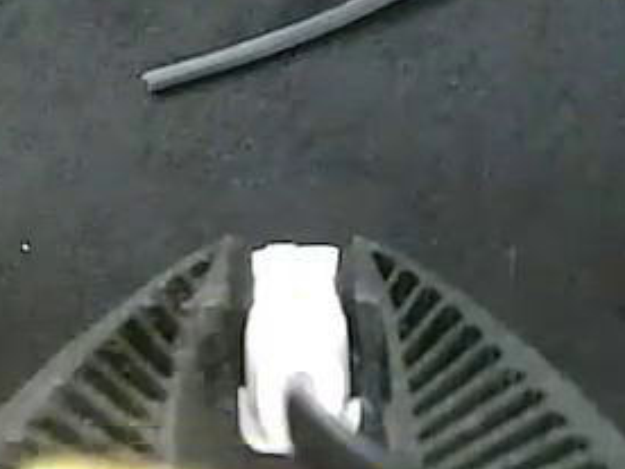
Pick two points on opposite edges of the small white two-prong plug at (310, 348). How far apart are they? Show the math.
Physical size ≈ 1.2 cm
Edge pixels: (243, 348), (349, 348)
Apparent size = 349 - 243 = 106 px
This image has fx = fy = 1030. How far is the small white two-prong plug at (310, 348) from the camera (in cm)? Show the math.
Depth = focal length * physical size / apparent size = 1030 * 1.2 / 106 = 11.7 cm
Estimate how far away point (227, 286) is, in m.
0.120
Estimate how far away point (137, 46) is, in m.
0.224
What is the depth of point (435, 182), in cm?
22.1
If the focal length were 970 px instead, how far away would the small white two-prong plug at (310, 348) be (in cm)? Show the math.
Depth = focal length * physical size / apparent size = 970 * 1.2 / 106 = 11.0 cm
